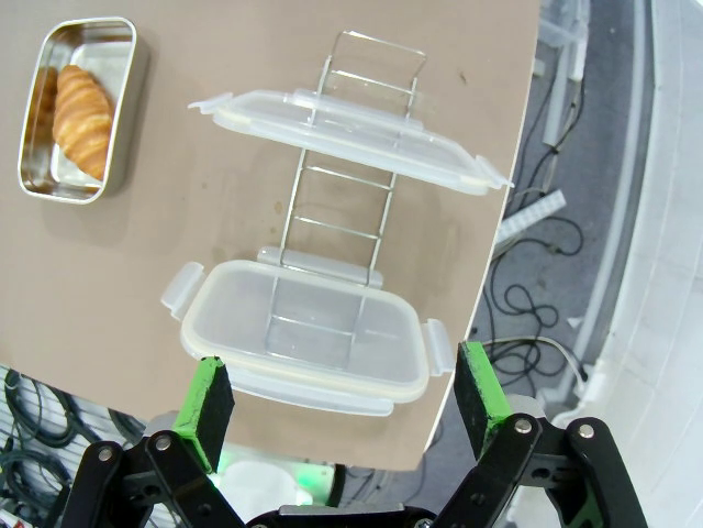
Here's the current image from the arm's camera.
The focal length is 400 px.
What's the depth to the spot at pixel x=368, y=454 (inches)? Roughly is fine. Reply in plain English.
Relative to the camera, the spot at pixel x=368, y=454 sits at a depth of 18 in.

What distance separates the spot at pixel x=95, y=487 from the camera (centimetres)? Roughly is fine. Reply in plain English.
From the viewpoint of this photo, the spot at pixel x=95, y=487 is 7 cm away.

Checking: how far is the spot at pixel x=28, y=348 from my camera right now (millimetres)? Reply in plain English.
Looking through the camera, the spot at pixel x=28, y=348 is about 402 mm away.

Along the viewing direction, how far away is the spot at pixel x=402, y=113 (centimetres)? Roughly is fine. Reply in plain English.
The spot at pixel x=402, y=113 has a depth from the camera of 37 cm.

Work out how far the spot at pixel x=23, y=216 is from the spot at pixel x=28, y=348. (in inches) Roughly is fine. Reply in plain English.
Between the spot at pixel x=23, y=216 and the spot at pixel x=28, y=348, the distance is 7 in.

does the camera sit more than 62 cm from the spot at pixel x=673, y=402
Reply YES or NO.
YES

